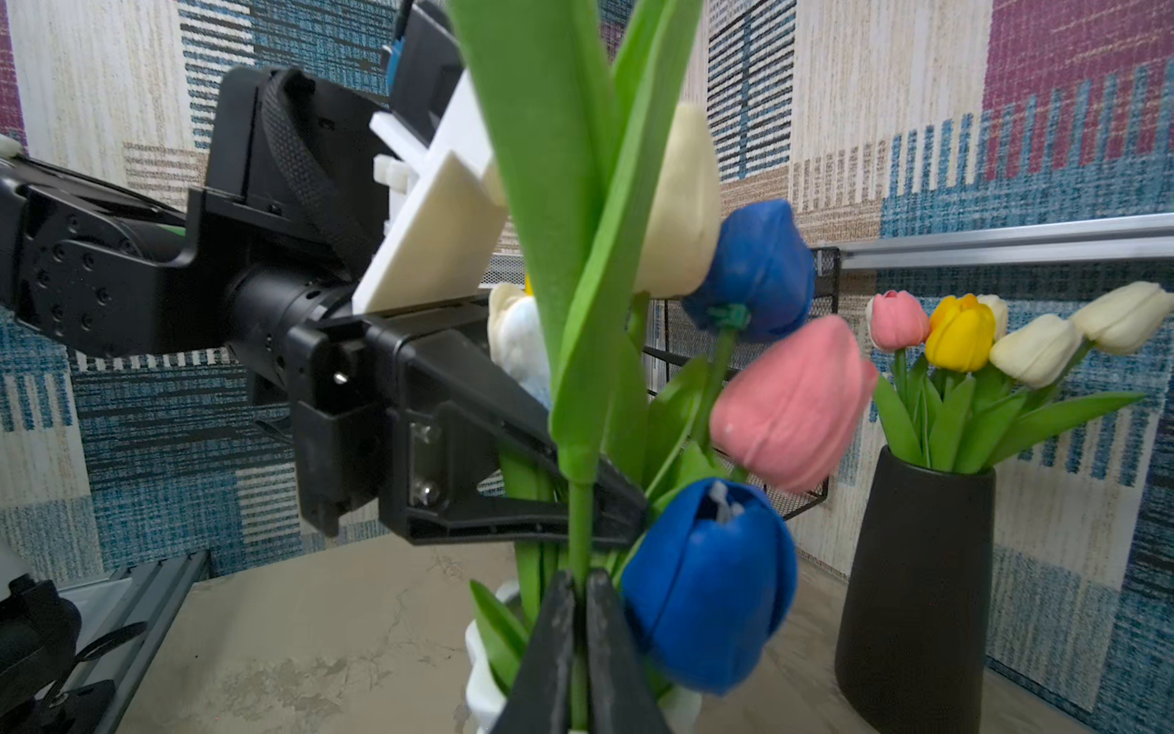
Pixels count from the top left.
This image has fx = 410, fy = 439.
Prompt: Which way along the image's horizontal axis does the black vase need to go to meet the blue tulip near [711, 574]? Reply with left or right.
Response: Left

Prompt: Tell me whether the pink tulip near [784, 419] has to head closer to the camera or farther from the camera to reach the black vase.
Response: Farther

Prompt: Camera-relative depth: does the blue tulip near [711, 574] move closer or farther to get to the black vase?
Response: Farther

Prompt: Holding the camera still, in which sideways direction must the pink tulip near [784, 419] be moved to be centred in the image?
Response: Left

